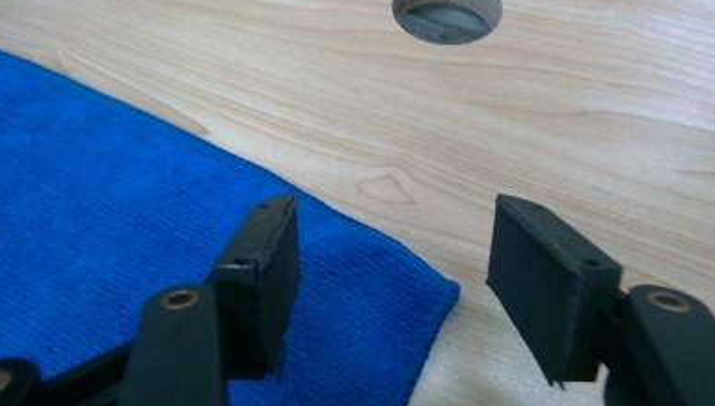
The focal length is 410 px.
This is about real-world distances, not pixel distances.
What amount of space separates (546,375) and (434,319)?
0.156ft

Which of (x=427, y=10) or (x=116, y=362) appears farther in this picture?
(x=427, y=10)

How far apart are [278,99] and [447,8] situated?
90 mm

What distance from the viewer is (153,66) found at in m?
0.175

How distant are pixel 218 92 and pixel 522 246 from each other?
13.6 centimetres

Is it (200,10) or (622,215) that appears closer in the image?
(622,215)

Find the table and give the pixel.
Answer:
(619, 116)

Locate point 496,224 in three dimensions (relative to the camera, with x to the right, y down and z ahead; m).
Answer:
(0.032, 0.005, 0.094)

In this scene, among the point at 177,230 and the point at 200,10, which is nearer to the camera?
the point at 177,230

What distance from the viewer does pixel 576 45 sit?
17.0 centimetres

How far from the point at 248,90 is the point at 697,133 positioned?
17.4 cm

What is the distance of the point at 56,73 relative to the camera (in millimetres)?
173

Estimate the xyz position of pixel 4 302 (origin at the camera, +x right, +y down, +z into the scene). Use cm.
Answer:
(-11.3, 3.2, 13.1)

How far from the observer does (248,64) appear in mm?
173

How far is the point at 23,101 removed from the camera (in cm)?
16.7

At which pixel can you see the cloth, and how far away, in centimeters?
[107,200], 14.5 centimeters

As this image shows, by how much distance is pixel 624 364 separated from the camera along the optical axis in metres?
0.063

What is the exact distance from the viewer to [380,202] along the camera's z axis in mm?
142

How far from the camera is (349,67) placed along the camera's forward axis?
170 millimetres
